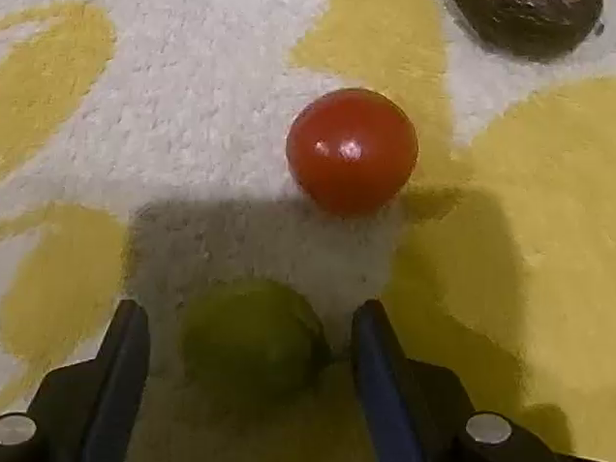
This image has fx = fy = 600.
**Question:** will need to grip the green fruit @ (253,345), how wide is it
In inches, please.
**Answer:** 1.1 in

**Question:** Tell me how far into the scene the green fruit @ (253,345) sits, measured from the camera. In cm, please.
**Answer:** 11.0 cm

